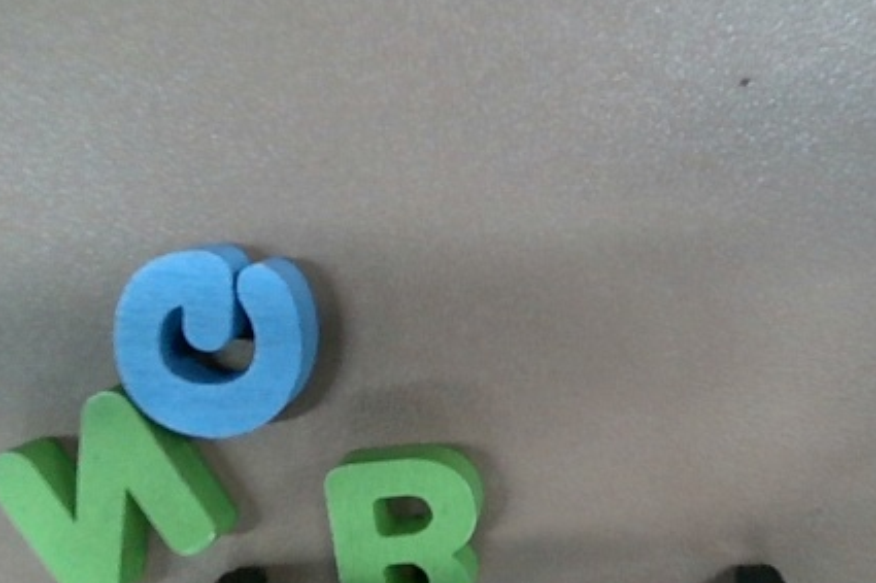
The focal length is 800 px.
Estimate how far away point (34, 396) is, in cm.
14.0
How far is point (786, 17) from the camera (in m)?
0.128
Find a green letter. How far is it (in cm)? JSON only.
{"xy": [407, 563], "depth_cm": 14.1}
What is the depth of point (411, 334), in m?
0.137
